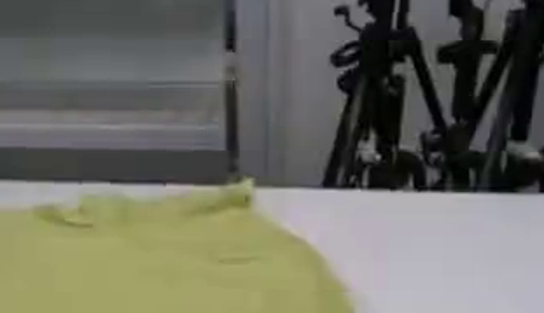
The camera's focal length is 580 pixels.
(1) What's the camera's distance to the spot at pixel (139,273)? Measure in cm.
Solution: 37.9
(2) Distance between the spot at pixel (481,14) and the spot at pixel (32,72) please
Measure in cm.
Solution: 97.4
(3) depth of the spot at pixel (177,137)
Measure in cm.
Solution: 97.3
